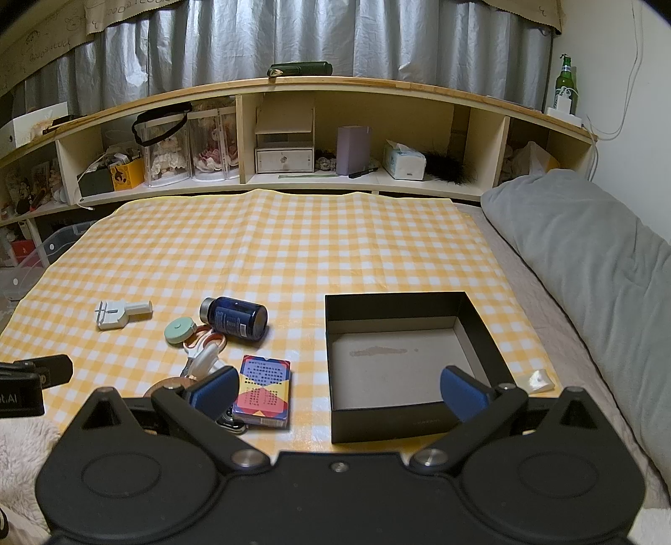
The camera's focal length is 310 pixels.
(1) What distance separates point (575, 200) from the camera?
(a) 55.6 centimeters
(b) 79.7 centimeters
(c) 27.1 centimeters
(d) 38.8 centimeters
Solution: a
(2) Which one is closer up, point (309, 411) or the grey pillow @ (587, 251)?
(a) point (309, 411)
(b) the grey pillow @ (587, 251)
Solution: a
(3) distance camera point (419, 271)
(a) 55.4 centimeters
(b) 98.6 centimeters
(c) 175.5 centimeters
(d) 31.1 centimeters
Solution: a
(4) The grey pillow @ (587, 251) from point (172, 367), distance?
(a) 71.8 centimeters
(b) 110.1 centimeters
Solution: a
